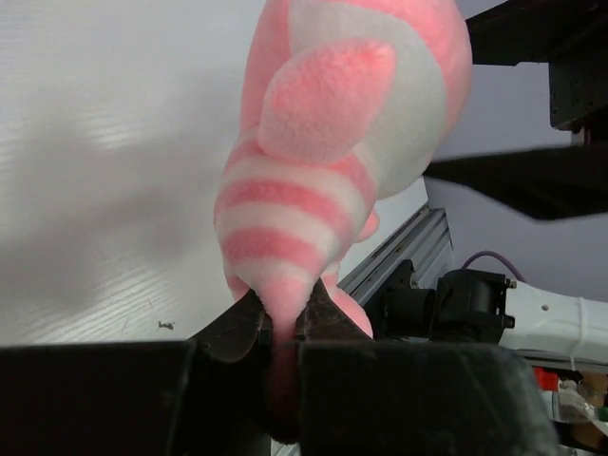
Of the pair pixel column 515, row 14 and pixel column 65, row 52, the one farther out is pixel column 65, row 52.
The camera is separated from pixel column 0, row 228 by 18.7 cm.
The distance from the camera to pixel column 418, row 170 is 14.5 cm.
